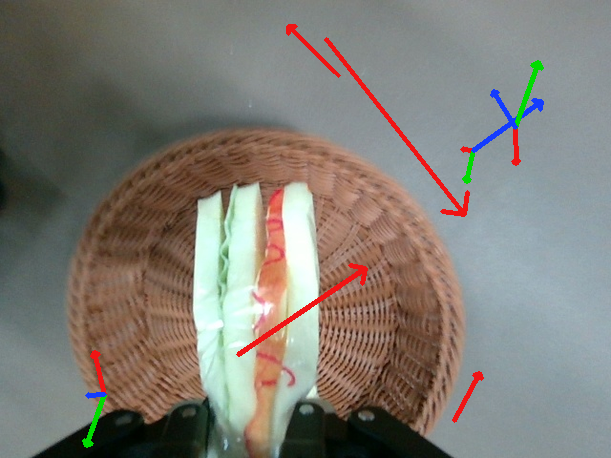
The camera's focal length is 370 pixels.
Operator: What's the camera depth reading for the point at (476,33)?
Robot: Depth: 27.2cm.
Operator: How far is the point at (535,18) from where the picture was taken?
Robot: Depth: 26.7cm.
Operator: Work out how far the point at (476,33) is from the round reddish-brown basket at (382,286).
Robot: About 20.3cm apart.
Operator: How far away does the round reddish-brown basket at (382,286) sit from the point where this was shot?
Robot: Estimated at 29.8cm.
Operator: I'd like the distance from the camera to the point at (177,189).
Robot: Roughly 27.6cm from the viewpoint.
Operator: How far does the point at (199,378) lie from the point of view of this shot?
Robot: 32.2cm.
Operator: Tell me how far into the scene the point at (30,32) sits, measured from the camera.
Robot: Its depth is about 29.8cm.
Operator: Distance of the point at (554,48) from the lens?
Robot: Looks like 27.0cm.
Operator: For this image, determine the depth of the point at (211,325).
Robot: About 11.9cm from the camera.
